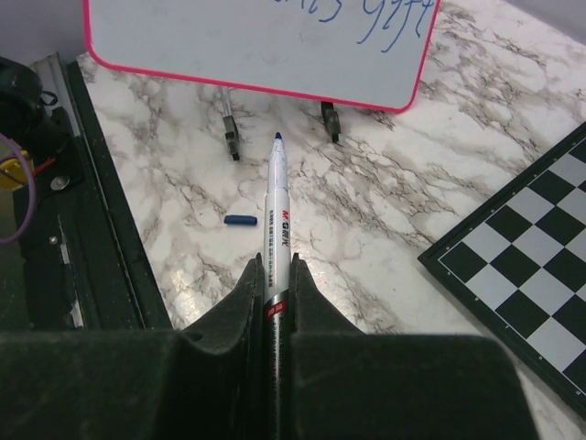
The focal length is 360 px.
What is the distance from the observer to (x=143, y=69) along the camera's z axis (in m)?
0.394

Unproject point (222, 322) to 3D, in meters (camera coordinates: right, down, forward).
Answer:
(-0.017, 0.023, 0.082)

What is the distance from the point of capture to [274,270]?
124mm

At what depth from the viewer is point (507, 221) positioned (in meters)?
0.391

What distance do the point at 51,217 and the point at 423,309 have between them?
0.522m

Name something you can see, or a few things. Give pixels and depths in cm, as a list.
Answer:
- uncapped marker (276, 206): 14.0 cm
- whiteboard (257, 38): 41.4 cm

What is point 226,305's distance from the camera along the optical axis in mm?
93

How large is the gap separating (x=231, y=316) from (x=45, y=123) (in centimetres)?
61.2

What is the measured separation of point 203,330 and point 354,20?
0.457 metres

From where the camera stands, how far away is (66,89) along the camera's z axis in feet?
2.225

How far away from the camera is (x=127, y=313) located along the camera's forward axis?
430 mm

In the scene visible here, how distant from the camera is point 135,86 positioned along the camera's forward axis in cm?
64.9

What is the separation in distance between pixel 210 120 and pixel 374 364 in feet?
1.930

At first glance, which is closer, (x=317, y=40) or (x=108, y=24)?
(x=108, y=24)

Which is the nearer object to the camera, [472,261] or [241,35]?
[472,261]

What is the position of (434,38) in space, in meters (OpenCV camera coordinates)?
(0.231, -0.305, 0.592)

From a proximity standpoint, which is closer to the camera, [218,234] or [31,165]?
[218,234]

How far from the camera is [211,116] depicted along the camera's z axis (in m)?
0.577
